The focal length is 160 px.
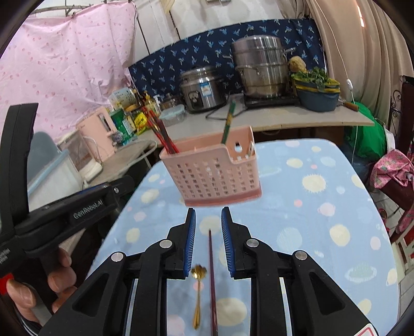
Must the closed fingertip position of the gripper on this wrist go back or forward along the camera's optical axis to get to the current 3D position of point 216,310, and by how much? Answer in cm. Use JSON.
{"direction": "forward", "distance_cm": 5.0}

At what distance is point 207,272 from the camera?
0.240 meters

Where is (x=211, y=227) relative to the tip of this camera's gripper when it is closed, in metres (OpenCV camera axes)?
(0.005, 0.073, 0.186)

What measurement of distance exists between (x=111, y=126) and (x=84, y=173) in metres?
0.261

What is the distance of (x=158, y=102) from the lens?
104.6 cm

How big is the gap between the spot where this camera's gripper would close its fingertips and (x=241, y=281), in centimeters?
16.6

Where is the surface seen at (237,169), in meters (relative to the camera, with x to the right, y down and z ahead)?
(0.055, -0.009, 0.299)

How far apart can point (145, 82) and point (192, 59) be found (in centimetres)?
42.8

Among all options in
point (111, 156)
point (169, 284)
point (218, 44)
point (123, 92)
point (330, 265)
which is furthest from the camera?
point (123, 92)

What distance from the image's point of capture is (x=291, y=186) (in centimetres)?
33.0

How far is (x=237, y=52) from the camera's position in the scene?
588 millimetres

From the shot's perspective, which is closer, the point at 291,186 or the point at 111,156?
the point at 291,186

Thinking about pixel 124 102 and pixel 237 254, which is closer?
pixel 237 254

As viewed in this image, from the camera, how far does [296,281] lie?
51 mm

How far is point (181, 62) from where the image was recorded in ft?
3.006

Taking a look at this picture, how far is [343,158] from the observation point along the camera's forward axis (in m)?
0.340

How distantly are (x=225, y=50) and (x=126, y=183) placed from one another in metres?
1.068

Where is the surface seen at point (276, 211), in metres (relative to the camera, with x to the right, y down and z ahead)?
(0.137, 0.076, 0.293)

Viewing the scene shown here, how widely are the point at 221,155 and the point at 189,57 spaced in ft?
3.241

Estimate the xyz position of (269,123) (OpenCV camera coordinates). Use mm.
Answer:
(231, -190, 556)

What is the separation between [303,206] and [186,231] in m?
0.280

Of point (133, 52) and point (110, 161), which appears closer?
point (110, 161)

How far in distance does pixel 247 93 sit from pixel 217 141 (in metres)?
0.556

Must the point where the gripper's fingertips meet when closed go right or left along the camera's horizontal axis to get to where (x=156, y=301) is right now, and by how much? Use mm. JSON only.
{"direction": "left", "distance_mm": 20}

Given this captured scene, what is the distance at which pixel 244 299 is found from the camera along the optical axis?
18.3 centimetres

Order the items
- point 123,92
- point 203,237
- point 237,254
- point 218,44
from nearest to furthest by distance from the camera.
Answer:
point 237,254 → point 203,237 → point 218,44 → point 123,92

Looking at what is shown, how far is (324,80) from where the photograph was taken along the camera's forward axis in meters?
0.455
